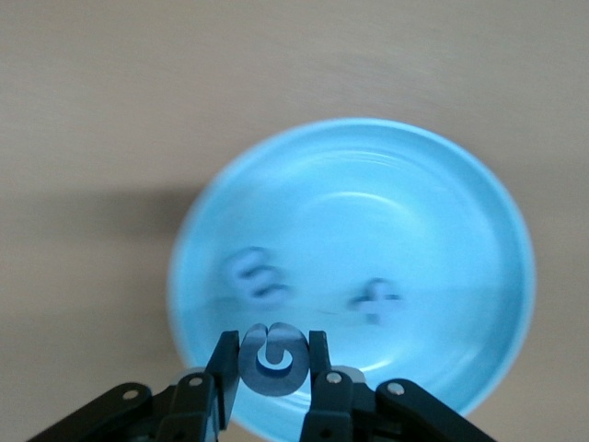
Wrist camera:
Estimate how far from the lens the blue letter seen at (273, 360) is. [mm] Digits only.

140

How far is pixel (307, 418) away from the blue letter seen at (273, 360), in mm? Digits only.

50

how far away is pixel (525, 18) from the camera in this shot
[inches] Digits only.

7.4

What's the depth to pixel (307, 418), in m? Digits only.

0.091

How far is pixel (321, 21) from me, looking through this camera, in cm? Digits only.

18.6

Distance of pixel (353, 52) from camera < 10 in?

Yes

